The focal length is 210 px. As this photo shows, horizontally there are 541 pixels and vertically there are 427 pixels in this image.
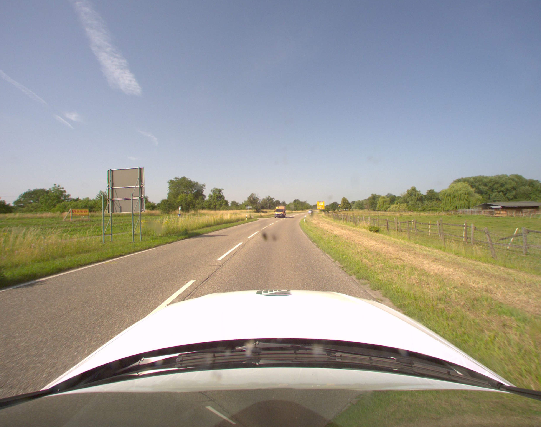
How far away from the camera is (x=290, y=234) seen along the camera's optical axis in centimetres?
1418

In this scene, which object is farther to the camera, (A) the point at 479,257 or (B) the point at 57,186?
(B) the point at 57,186

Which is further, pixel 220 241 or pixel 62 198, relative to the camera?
pixel 62 198

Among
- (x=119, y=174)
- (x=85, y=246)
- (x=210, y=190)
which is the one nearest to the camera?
(x=85, y=246)

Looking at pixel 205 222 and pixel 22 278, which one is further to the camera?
pixel 205 222

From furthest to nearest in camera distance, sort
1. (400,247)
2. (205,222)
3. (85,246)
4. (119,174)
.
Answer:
(205,222), (119,174), (400,247), (85,246)

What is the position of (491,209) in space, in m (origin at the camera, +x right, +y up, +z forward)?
(65.44, 1.28, 62.17)

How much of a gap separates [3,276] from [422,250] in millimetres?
13956

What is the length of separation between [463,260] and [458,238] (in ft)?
38.8

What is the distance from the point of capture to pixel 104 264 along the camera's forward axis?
6346mm

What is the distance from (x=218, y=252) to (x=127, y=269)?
9.90ft

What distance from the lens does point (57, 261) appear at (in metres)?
6.48

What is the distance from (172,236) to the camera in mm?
11834

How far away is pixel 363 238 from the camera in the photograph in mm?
12741

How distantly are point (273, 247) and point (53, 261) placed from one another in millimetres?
7114

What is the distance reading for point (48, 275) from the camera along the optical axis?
5.23 m

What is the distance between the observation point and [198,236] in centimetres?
1399

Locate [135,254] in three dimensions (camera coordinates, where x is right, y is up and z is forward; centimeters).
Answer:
(-501, -149, 785)

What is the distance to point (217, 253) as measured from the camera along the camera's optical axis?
7766mm

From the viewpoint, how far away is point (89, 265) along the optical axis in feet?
20.5

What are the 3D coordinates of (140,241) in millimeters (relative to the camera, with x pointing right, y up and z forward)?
(-6543, -1408, 10611)

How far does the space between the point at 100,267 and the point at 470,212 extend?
9548cm

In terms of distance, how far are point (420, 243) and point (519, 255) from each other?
3.91 metres
